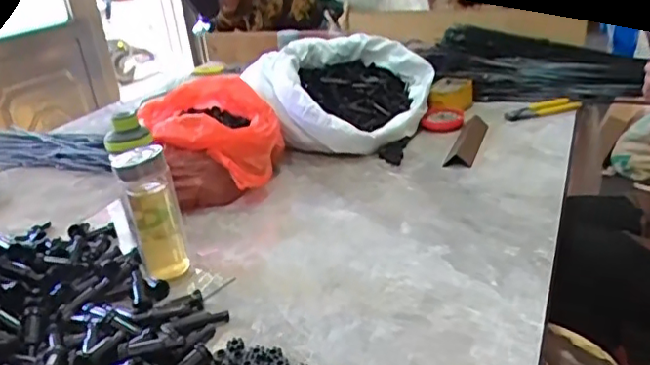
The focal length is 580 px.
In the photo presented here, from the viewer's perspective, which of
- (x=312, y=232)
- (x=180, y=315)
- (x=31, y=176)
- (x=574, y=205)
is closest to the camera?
(x=180, y=315)

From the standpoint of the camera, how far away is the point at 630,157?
2.044 meters

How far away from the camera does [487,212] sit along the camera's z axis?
2.726 ft

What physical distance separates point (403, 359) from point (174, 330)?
25.3 cm

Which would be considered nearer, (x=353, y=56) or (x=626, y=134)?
(x=353, y=56)

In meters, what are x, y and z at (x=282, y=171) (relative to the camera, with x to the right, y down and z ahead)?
(-0.078, -0.021, 1.055)

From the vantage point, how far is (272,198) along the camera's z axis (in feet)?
3.132

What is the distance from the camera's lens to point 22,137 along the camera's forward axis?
52.17 inches

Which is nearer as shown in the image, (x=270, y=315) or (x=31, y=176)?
(x=270, y=315)

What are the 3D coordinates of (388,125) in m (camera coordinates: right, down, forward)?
(0.120, -0.107, 1.085)

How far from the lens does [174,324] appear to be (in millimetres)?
658

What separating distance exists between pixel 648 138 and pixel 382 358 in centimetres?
181.5

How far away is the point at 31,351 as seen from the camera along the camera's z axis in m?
0.639

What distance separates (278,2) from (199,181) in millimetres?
1481

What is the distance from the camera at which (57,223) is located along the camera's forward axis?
97.5 cm

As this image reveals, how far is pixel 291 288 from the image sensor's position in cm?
72.1

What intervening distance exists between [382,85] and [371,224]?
456 mm

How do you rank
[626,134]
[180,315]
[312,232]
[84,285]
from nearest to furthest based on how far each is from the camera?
[180,315] < [84,285] < [312,232] < [626,134]

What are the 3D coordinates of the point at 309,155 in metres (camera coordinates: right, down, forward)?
(-0.029, -0.052, 1.116)

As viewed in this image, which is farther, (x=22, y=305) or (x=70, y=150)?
(x=70, y=150)

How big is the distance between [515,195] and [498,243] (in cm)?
13.0

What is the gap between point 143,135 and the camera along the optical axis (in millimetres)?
843

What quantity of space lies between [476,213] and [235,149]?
0.392 metres
